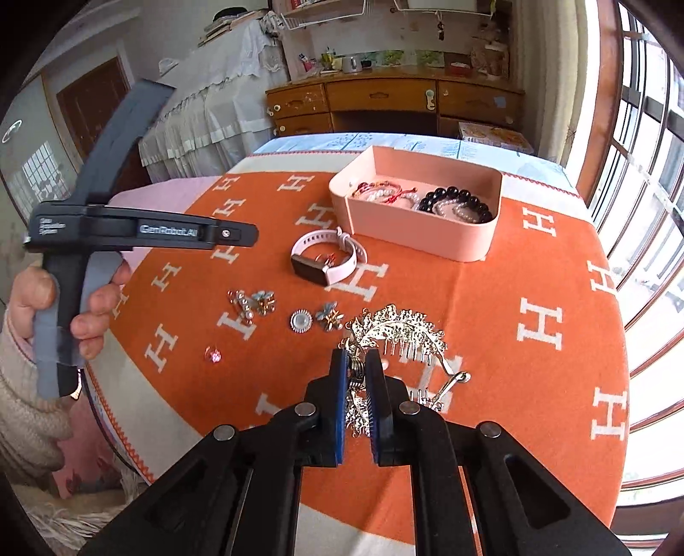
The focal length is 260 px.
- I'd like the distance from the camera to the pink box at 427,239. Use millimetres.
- In this image, the depth of the pink box at 427,239 is roughly 233 millimetres.
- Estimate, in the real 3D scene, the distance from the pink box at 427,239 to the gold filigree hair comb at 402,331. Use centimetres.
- The pink box at 427,239 and the gold filigree hair comb at 402,331 are 12.7 centimetres apart.
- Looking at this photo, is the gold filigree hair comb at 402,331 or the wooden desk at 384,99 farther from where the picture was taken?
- Of the gold filigree hair comb at 402,331 and the wooden desk at 384,99, the more remote from the camera is the wooden desk.
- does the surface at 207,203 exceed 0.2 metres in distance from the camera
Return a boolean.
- True
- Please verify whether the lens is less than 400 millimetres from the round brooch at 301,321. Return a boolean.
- True
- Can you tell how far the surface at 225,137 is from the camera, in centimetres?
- The camera sees the surface at 225,137 at a depth of 116.8 centimetres.
